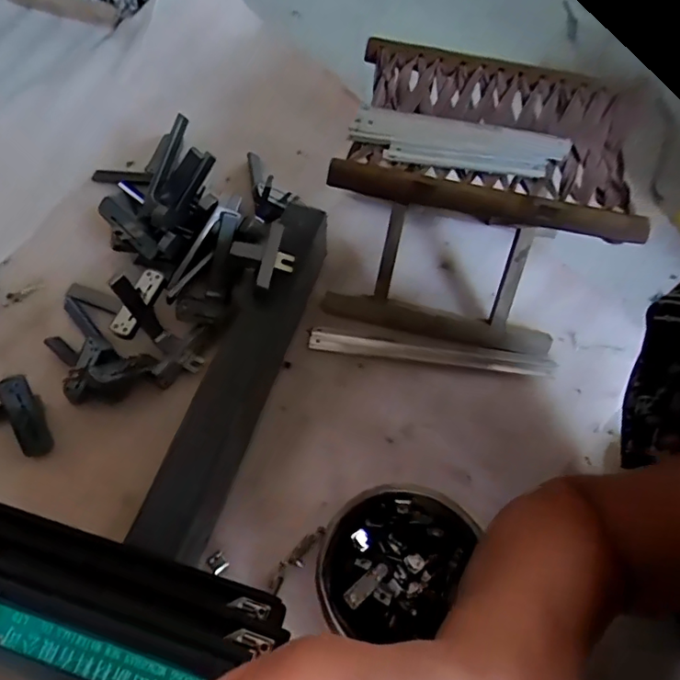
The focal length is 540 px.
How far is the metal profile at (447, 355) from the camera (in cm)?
73.5
